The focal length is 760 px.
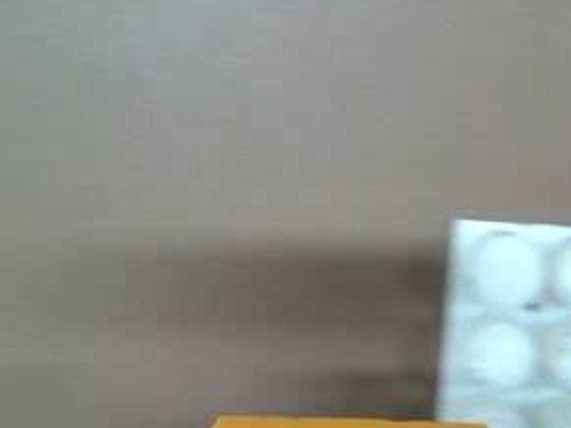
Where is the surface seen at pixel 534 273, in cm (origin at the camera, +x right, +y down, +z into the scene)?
(9.0, 2.2, 26.8)

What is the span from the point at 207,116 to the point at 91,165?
0.04 m

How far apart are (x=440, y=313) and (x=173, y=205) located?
10.7 cm

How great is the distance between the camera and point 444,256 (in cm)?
28.4

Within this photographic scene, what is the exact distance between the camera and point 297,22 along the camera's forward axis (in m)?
0.27

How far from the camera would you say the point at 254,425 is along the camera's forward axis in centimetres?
17.0

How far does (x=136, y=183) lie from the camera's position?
0.920 feet

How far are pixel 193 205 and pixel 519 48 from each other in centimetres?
13.2

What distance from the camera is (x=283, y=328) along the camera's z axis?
0.29 meters

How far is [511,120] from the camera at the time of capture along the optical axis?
0.28 m

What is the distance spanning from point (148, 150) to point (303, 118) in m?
0.06

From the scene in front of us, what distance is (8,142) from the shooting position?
0.28 m

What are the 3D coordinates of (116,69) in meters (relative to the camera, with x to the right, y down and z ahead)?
(-0.058, -0.050, 0.276)

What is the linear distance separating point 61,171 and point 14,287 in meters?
0.04

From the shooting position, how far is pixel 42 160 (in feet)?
0.92

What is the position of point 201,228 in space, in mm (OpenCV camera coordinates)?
(-30, 6, 282)

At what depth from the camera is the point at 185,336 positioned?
0.29m

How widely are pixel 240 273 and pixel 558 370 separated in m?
0.12
